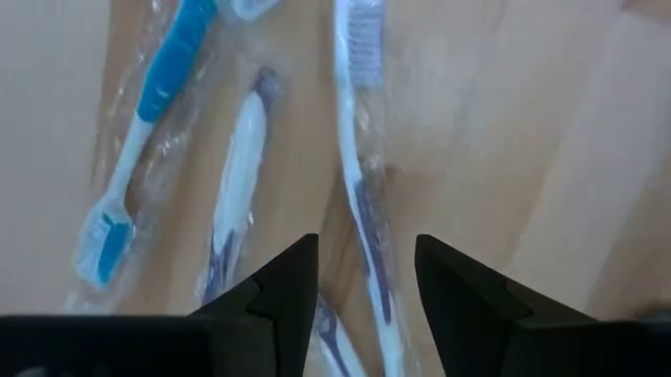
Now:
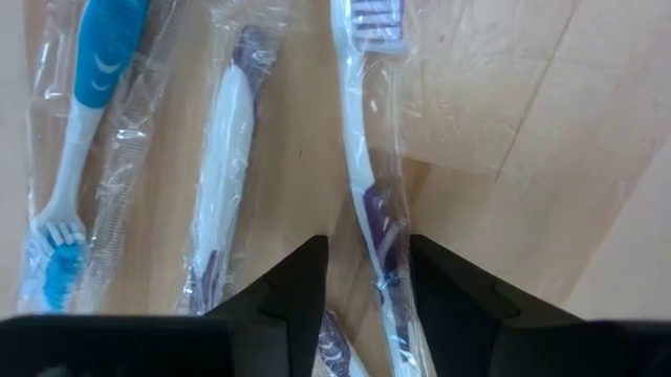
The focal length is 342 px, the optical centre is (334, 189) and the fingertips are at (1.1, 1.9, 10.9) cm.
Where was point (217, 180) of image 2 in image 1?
[238, 175]
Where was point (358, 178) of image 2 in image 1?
[350, 175]
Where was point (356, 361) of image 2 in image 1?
[342, 327]
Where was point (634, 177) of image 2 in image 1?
[539, 183]
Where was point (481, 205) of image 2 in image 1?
[433, 201]
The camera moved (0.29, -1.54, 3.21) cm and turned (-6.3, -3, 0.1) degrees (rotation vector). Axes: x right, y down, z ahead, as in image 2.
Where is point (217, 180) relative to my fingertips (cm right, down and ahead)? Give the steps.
In image 1: (238, 175)
Lens distortion: small
With the camera's turn undone = (238, 175) rotated by (6.3, 3, -0.1) degrees = (256, 138)
Disparity in y = 138 − 180 = -42 px
Pixels from centre = 138 − 189 = -51 px
Depth = (focal length × move down − pixels from centre × move ahead) ÷ disparity = (342 × (-1.54) − (-51) × 3.21) ÷ (-42) = (-526.68 − (-163.71)) ÷ (-42) = -362.97 ÷ (-42) = 8.6 cm
Right of the camera = (x − centre x) × depth ÷ focal length = (217 − 334) × 8.6 ÷ 342 = -2.9 cm
Down from the camera = (y − centre y) × depth ÷ focal length = (180 − 189) × 8.6 ÷ 342 = -0.2 cm
From the fingertips = (right, down, depth) − fingertips = (-2.9, -0.2, 8.6) − (1.1, 1.9, 10.9) = (-4.0, -2.1, -2.3) cm
Between the fingers? no
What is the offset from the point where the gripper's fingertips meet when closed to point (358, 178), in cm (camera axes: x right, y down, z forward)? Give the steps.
In image 1: (350, 175)
Lens distortion: small
With the camera's turn undone = (350, 175) rotated by (6.3, 3, -0.1) degrees = (368, 137)
Disparity in y = 137 − 178 = -41 px
Pixels from centre = 137 − 189 = -52 px
Depth = (focal length × move down − pixels from centre × move ahead) ÷ disparity = (342 × (-1.54) − (-52) × 3.21) ÷ (-41) = (-526.68 − (-166.92)) ÷ (-41) = -359.76 ÷ (-41) = 8.8 cm
Right of the camera = (x − centre x) × depth ÷ focal length = (358 − 334) × 8.8 ÷ 342 = 0.6 cm
Down from the camera = (y − centre y) × depth ÷ focal length = (178 − 189) × 8.8 ÷ 342 = -0.3 cm
From the fingertips = (right, down, depth) − fingertips = (0.6, -0.3, 8.8) − (1.1, 1.9, 10.9) = (-0.5, -2.2, -2.1) cm
Between the fingers? no
